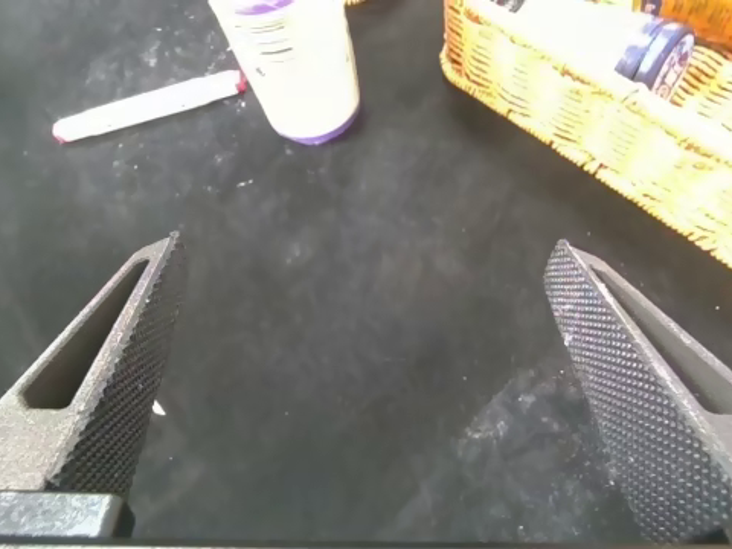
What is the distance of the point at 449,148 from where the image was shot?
12.12 inches

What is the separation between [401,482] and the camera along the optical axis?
241 mm

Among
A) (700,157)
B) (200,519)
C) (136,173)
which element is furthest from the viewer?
(136,173)

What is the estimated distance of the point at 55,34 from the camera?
1.391 ft

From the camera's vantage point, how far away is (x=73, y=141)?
36.9 centimetres

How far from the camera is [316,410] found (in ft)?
0.859

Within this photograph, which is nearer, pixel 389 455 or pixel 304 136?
pixel 389 455

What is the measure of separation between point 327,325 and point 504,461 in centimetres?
11.3

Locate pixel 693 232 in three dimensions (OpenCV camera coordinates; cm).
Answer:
(16.3, -2.1, 25.8)

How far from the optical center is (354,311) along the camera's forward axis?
0.915ft

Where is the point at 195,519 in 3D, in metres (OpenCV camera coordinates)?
(-0.089, 0.129, 0.251)

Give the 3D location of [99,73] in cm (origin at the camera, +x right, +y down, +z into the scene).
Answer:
(-22.0, -16.6, 39.4)

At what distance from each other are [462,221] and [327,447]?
145 millimetres

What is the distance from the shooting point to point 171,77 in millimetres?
377

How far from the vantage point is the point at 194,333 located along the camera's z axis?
0.956ft

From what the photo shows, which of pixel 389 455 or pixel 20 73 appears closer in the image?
pixel 389 455

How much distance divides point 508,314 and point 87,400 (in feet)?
0.717

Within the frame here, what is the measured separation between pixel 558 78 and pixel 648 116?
48mm

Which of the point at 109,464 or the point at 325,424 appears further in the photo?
the point at 325,424

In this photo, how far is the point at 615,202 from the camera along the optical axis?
0.911 ft

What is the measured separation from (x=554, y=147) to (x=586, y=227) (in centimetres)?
5.4

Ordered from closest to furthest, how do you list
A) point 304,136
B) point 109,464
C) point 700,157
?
point 109,464 < point 700,157 < point 304,136

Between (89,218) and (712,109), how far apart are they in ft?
1.299
